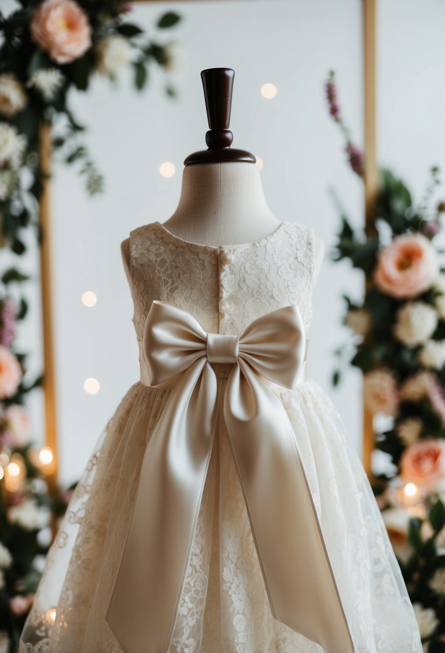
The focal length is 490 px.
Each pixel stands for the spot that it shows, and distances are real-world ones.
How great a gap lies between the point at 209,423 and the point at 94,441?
1.24m

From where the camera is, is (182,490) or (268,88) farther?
(268,88)

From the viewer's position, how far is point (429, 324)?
1562 millimetres

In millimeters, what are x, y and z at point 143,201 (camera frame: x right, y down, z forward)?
(-283, -447, 1743)

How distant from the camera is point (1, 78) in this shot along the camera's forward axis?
162 cm

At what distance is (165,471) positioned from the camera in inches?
28.2

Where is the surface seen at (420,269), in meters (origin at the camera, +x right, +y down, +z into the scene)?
(0.62, -0.18, 1.54)

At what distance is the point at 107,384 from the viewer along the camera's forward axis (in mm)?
1810

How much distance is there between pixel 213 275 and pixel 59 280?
1168 mm

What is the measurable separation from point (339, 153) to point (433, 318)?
0.65 m

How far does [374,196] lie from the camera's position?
65.7 inches

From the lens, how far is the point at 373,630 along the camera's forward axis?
2.59 feet

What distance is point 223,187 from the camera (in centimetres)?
86

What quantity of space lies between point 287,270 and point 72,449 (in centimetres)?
138

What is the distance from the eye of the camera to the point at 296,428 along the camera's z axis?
2.62 ft

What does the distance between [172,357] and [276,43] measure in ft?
4.52

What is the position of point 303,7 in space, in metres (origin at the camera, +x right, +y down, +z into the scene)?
(0.27, -1.08, 1.65)

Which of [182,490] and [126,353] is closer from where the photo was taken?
[182,490]

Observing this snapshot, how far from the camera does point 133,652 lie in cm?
70

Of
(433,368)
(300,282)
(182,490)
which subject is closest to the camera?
(182,490)

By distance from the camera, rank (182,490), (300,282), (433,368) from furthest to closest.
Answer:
1. (433,368)
2. (300,282)
3. (182,490)

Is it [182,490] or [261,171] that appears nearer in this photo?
[182,490]

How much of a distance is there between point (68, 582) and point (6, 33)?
1.66 meters
